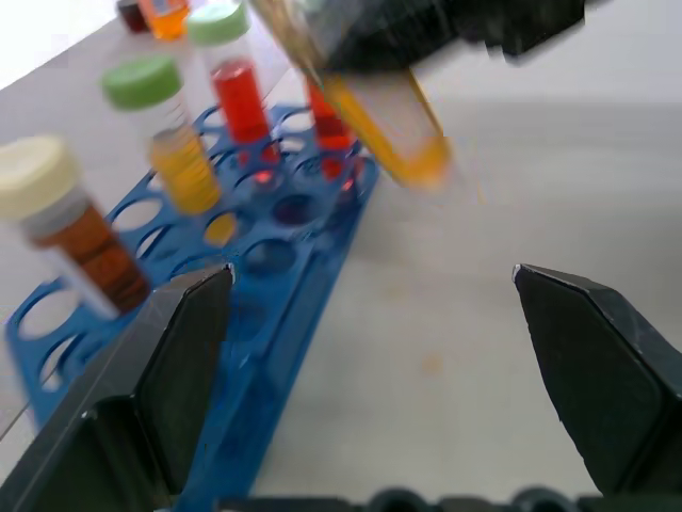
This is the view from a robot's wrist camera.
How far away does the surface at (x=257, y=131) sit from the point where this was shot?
27.7 cm
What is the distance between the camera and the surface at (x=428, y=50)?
13.2 cm
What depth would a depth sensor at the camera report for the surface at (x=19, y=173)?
14.1 cm
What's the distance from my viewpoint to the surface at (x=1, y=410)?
22.8 cm
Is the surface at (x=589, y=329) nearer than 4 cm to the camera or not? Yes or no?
No
